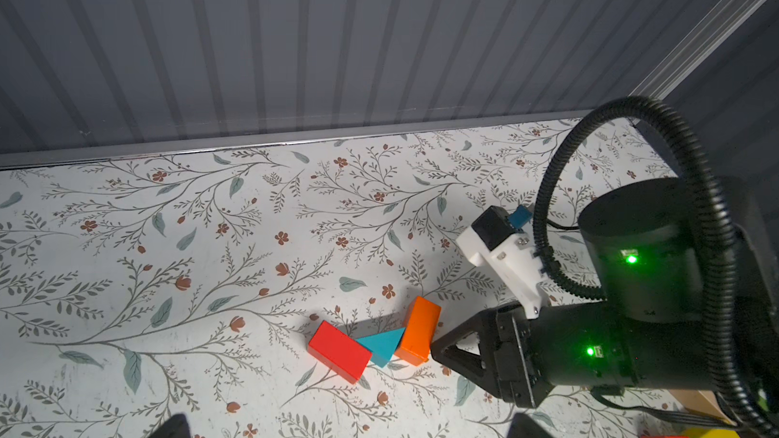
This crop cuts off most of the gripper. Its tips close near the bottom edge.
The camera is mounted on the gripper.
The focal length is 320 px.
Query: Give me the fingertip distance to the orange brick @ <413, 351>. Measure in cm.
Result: approx 24.3 cm
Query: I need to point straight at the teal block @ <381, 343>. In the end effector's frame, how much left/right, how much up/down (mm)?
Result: Go 34 mm right and 139 mm down.
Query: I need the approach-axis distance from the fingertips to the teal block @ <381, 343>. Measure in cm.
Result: The teal block @ <381, 343>: 18.4 cm.
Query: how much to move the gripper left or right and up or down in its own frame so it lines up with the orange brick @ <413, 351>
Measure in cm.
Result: Go 6.6 cm right and 14.7 cm down.
